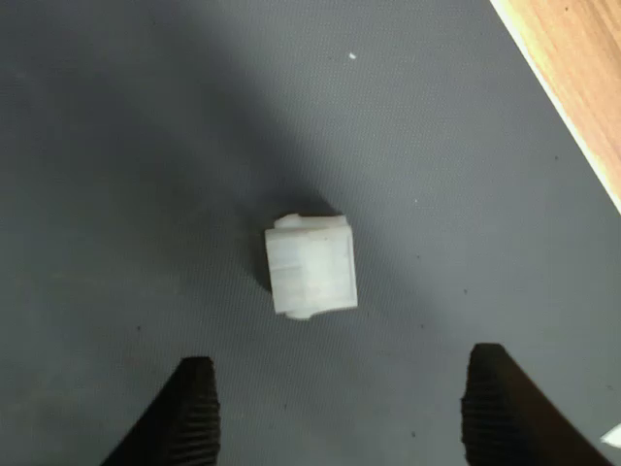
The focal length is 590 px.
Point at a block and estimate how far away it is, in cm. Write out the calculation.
Pixel: (312, 264)
Edge pixels: (307, 216), (315, 315)
Size in pixels = sqrt((315 - 307)**2 + (315 - 216)**2) = 99 px
Actual size ~ 2.8 cm
Distance = focal length * actual size / size in pixels = 590 * 2.8 / 99 = 16.7 cm
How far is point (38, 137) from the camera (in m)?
0.152
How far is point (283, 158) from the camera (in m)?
0.162
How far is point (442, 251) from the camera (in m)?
0.178
